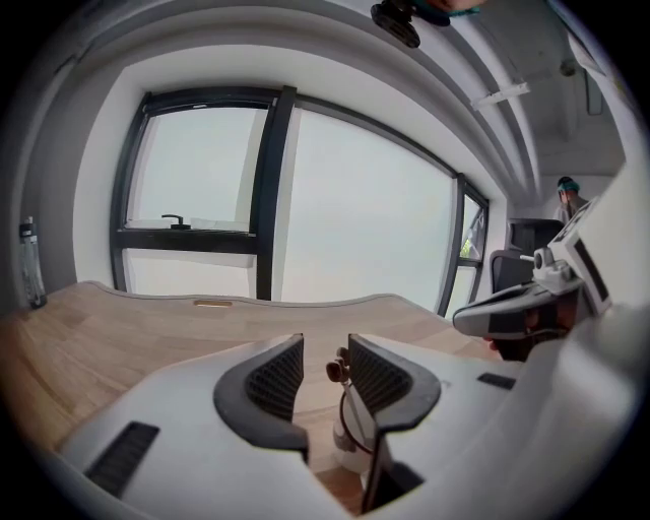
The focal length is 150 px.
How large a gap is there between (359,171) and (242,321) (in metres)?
0.99

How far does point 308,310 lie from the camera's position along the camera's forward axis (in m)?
0.43

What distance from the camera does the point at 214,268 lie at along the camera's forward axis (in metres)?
0.70

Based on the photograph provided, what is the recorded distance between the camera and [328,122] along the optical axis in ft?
2.52

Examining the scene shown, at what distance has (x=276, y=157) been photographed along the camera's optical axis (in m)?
0.63

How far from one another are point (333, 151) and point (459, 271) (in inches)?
71.90

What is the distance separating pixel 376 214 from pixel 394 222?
173mm

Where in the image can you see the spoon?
(334, 367)

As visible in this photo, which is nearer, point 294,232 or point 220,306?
point 220,306

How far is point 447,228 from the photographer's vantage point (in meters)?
1.26

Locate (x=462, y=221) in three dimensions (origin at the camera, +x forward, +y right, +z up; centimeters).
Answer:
(121.8, 139.0, 38.2)

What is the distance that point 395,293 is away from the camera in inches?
45.28

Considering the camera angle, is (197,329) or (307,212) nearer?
(197,329)

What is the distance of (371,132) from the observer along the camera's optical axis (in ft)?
2.83

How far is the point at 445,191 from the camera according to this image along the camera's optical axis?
1.19 meters

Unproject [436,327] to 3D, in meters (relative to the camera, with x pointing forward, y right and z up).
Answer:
(0.361, 0.319, -0.195)

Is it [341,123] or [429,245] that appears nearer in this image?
[341,123]

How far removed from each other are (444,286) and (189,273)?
2.11 meters
